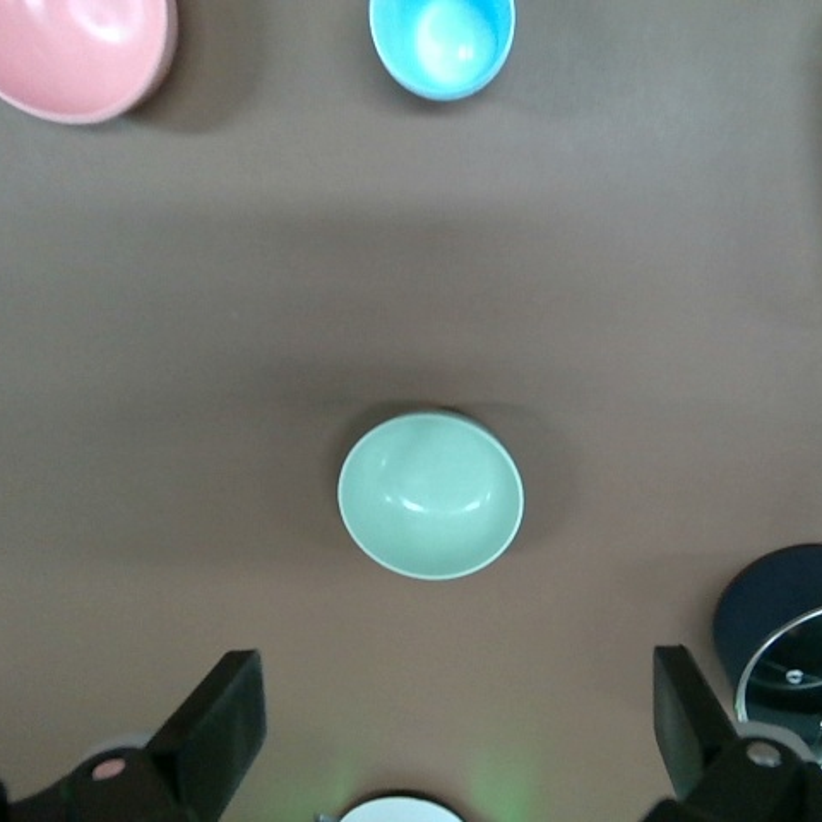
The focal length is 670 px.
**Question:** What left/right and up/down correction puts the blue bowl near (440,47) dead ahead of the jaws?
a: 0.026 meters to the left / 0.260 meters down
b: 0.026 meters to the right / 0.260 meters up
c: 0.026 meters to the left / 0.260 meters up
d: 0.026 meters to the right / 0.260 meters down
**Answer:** c

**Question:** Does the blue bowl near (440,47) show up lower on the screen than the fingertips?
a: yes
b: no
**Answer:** b

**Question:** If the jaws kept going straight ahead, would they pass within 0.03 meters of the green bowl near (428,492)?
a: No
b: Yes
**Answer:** a

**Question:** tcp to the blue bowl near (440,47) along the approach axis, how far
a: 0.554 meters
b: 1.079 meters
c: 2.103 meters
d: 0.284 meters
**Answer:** d

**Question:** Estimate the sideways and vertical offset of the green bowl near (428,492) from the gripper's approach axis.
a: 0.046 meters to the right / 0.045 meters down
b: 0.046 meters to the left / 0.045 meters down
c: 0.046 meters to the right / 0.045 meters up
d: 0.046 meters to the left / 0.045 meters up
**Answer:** b

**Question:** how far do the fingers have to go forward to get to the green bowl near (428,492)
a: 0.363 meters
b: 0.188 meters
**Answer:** a

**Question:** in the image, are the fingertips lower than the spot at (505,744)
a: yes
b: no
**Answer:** b

